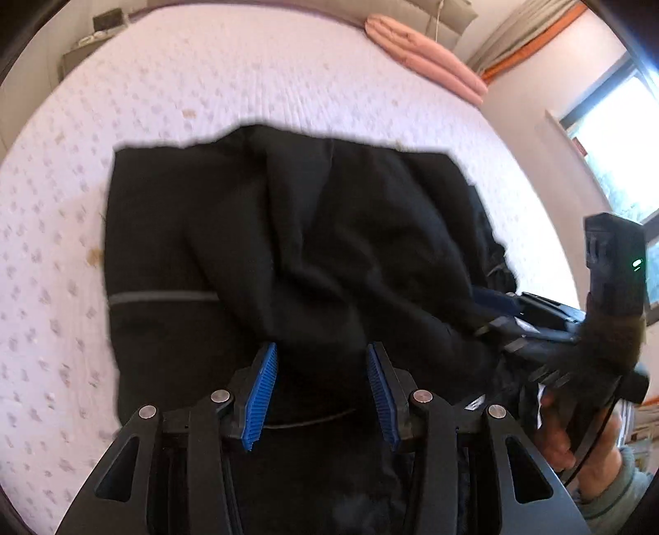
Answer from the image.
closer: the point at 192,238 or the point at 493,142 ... point at 192,238
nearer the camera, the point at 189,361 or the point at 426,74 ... point at 189,361
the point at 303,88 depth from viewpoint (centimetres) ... 35
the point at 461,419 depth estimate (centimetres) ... 7
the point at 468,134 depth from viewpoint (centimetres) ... 61
